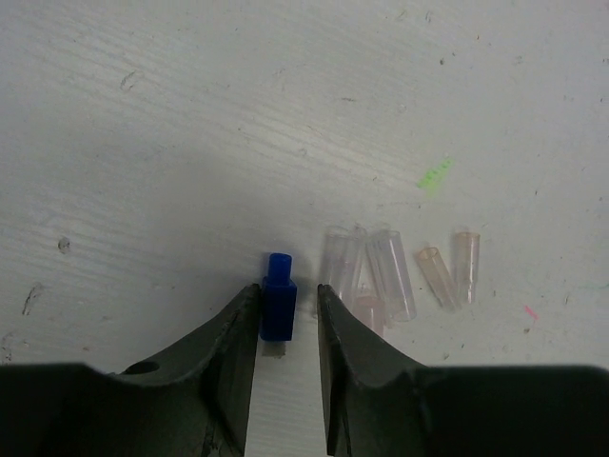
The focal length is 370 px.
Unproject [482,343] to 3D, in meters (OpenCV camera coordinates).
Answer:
(0.088, 0.057, 0.189)

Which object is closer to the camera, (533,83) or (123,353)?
(123,353)

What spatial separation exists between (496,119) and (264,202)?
11.3cm

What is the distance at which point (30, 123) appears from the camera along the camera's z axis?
0.397ft

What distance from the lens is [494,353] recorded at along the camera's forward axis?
7.56 inches

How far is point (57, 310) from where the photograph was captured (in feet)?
0.434

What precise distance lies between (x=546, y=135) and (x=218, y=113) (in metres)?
0.155

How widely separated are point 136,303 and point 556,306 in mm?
208

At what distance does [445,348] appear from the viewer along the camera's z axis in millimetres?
183

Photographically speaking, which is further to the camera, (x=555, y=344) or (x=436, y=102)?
(x=555, y=344)

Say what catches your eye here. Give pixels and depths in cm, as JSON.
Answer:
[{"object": "white table", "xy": [190, 114], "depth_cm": 13.4}, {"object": "short blue cap", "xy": [278, 307], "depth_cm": 14.1}]

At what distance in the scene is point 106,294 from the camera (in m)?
0.136

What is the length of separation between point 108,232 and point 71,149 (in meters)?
0.031

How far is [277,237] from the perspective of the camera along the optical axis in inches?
5.90

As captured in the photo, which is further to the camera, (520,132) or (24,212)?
(520,132)

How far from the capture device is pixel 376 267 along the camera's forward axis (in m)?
0.164

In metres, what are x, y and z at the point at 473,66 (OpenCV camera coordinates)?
(0.072, -0.073, 0.161)

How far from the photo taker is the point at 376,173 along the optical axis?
0.157 m
